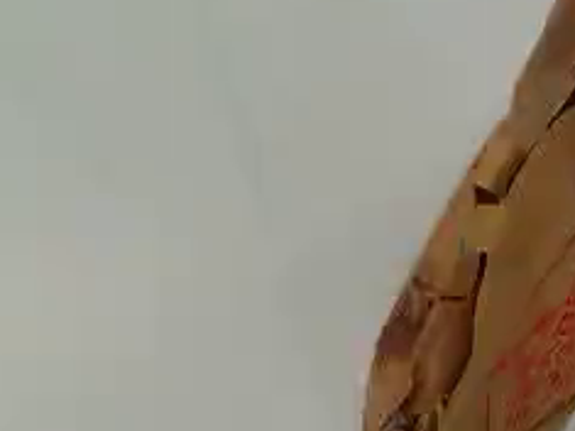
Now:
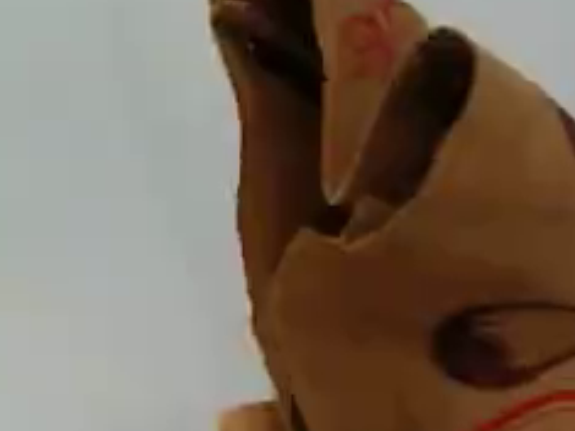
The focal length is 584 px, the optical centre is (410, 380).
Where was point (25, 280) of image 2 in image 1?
[101, 164]
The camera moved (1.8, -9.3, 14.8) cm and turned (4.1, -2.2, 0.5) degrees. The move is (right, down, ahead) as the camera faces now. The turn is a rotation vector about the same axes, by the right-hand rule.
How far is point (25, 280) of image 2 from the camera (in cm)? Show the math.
Match in image 1: (101, 164)
Lens distortion: small
With the camera's turn undone = (101, 164) rotated by (-4.1, 2.2, -0.5) degrees = (134, 216)
Shift in x = 134 - 25 = 109 px
Pixels from centre = 134 - 410 = -276 px
Depth = (focal length · move right - pixels from centre · move ahead) / shift = (584 · 1.8 - (-276) · 14.8) / 109 = (1051.2 - (-4084.8)) / 109 = 5136 / 109 = 47.1 cm
